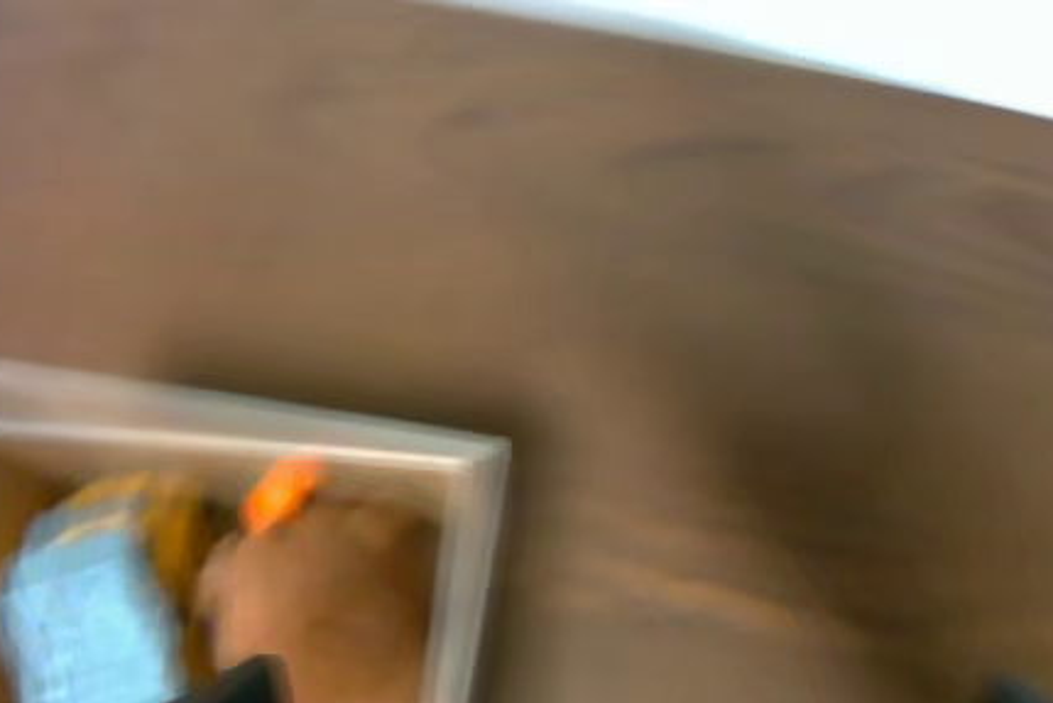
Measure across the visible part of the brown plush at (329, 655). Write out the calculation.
True size ≈ 7.0 cm
Edge pixels: (214, 655), (422, 655)
Apparent size = 422 - 214 = 208 px
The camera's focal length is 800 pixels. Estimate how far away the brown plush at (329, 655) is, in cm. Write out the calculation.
Distance from the camera = focal length · true size / apparent size = 800 · 7.0 / 208 = 26.9 cm
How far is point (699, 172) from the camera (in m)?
0.460
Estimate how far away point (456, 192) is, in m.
0.443
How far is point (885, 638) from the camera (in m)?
0.374
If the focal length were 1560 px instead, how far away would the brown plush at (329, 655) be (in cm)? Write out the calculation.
Distance from the camera = focal length · true size / apparent size = 1560 · 7.0 / 208 = 52.5 cm
